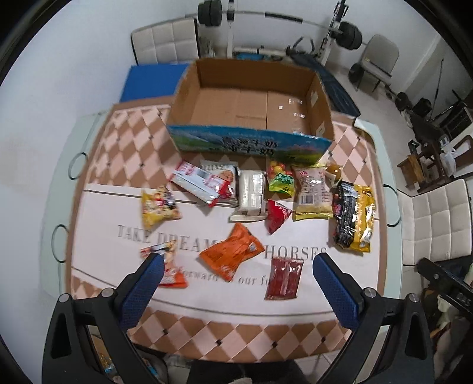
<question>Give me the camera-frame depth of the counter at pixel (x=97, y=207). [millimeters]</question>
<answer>Its depth is about 381 millimeters.</answer>
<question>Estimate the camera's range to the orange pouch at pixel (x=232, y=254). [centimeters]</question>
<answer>The depth is 33.5 centimeters.</answer>
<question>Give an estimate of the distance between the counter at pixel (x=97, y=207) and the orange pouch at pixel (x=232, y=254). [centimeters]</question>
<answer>About 37.7 centimeters, straight-line.</answer>
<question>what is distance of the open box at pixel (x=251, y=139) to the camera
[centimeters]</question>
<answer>35.3 centimeters.</answer>
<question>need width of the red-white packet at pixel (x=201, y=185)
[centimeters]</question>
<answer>5.8 centimeters, roughly.</answer>
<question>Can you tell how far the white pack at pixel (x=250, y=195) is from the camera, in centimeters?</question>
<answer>It's roughly 37.4 centimeters from the lens.</answer>
